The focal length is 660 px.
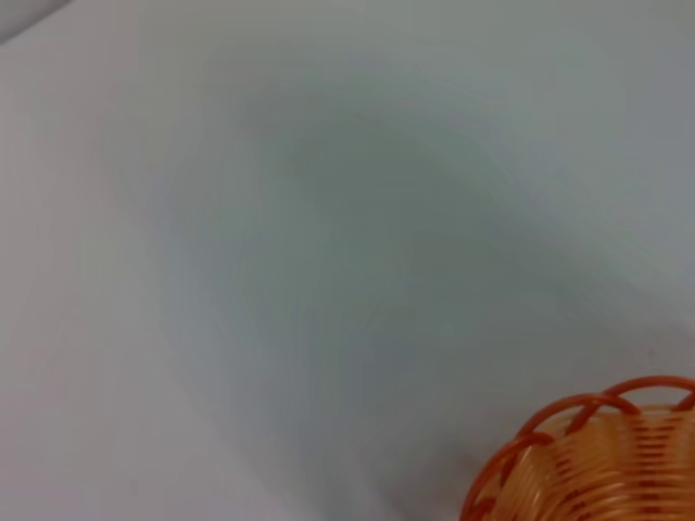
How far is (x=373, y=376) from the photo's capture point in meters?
0.228

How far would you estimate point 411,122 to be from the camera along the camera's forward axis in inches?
10.91

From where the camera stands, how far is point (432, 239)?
9.97 inches

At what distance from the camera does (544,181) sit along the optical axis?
10.56 inches

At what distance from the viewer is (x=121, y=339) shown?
229mm

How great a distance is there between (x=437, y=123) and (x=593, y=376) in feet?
0.388

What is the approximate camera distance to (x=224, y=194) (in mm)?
256

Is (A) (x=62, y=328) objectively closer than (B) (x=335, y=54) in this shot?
Yes

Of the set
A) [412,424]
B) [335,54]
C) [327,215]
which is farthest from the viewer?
[335,54]

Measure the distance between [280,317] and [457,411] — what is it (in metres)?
0.069

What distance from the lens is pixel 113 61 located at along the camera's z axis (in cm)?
28.0

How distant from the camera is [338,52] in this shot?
0.291 meters

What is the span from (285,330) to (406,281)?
0.159 ft

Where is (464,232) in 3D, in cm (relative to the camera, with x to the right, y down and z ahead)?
(4.8, -1.2, 25.5)

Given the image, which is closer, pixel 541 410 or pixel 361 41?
pixel 541 410

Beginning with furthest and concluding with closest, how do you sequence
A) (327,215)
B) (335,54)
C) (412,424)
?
1. (335,54)
2. (327,215)
3. (412,424)

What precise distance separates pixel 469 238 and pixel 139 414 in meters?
0.135

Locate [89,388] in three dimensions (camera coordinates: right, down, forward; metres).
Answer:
(-0.083, 0.041, 0.222)

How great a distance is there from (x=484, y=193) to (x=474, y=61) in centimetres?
6.9

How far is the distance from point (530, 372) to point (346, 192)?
0.315 feet

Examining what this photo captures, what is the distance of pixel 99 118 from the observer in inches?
10.53

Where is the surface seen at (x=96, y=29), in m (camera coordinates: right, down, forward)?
(-0.104, -0.100, 0.285)

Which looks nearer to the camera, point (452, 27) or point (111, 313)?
point (111, 313)
